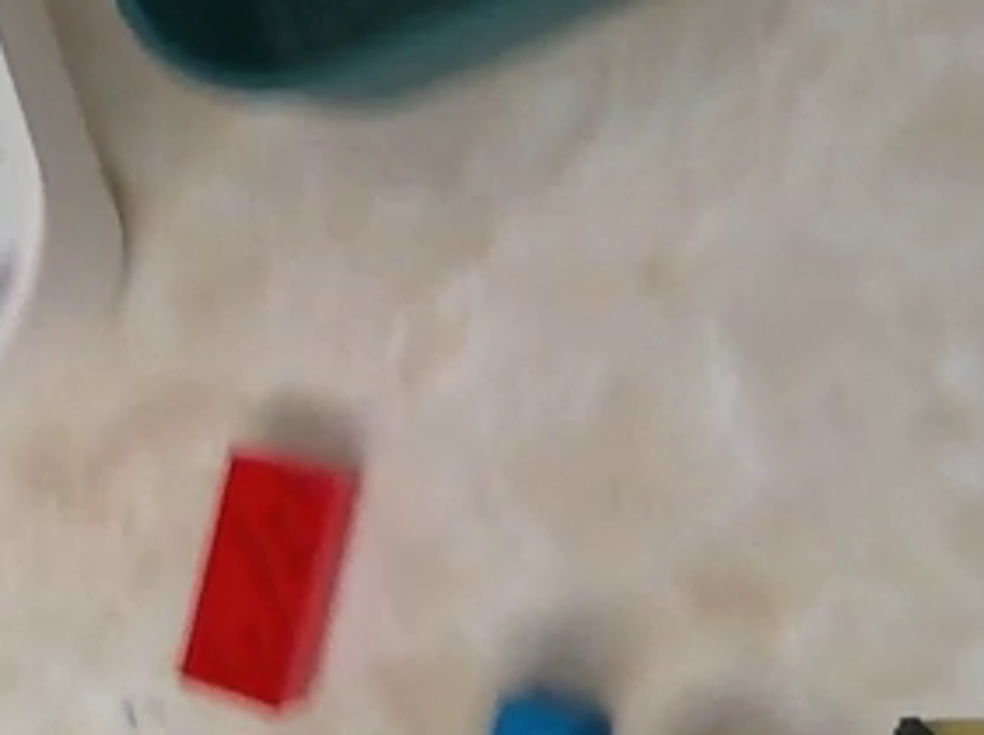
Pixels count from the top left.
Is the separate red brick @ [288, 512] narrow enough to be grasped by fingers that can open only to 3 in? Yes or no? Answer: Yes.
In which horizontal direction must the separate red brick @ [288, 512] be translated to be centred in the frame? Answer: Right.
